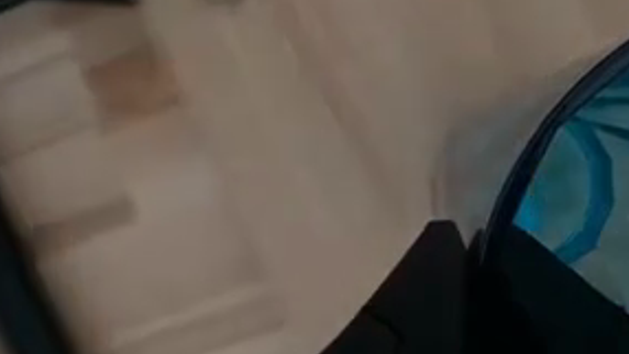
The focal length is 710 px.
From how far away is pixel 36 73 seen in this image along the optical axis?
33.6 centimetres

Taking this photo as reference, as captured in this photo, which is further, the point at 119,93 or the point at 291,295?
the point at 119,93

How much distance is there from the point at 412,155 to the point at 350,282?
57 millimetres

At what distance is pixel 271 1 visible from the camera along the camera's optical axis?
0.27 meters

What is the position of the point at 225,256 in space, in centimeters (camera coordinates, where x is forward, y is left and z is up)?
(33.8, 4.0, -3.6)

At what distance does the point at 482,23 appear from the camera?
25.8 centimetres

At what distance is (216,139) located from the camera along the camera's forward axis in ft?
0.93

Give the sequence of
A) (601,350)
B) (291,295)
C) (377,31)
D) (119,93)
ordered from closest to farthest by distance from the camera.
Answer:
(601,350) → (377,31) → (291,295) → (119,93)

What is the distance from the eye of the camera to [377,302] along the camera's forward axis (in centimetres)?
7.9

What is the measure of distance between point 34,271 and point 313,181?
0.15 meters

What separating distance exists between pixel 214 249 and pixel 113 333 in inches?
2.59

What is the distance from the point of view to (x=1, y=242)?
1.121 ft

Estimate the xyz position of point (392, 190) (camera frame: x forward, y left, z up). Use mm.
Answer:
(278, -31, -5)

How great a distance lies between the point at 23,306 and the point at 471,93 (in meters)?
0.22

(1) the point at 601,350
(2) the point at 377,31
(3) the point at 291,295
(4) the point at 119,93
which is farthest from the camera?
(4) the point at 119,93

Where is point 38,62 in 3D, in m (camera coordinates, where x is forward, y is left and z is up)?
(0.335, 0.122, 0.052)

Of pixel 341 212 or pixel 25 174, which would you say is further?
pixel 25 174

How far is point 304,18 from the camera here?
26.9 centimetres

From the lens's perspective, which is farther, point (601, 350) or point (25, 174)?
point (25, 174)

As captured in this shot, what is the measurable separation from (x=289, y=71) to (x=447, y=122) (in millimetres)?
63

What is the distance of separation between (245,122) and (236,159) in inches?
0.60

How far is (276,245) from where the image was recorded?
11.38 inches

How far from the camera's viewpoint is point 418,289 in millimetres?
81
